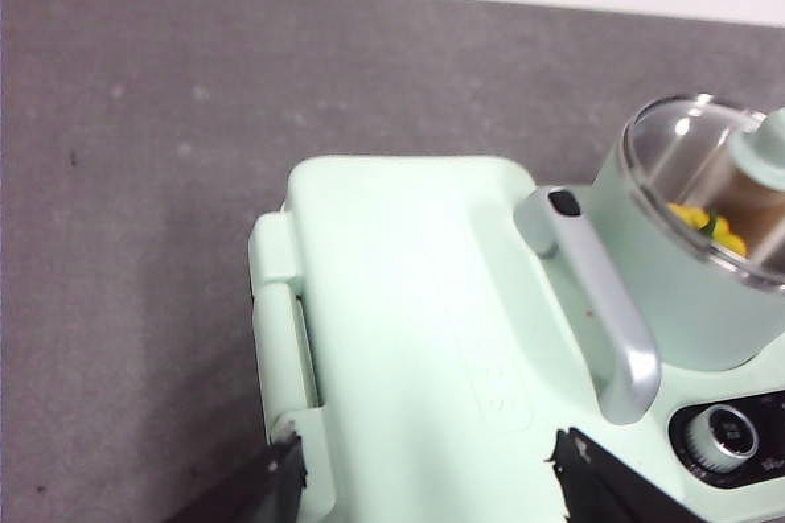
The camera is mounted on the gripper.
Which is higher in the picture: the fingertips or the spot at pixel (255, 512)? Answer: The fingertips.
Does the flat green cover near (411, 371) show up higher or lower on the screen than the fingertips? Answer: Higher.
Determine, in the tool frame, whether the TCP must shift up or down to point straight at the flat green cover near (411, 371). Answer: Down.
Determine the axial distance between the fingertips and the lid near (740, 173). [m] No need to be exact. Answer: 0.24 m.
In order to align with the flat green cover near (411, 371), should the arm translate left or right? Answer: Left.
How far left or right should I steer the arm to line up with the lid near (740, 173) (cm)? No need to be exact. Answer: Right 17 cm.
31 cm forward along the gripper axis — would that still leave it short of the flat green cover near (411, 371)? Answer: No.
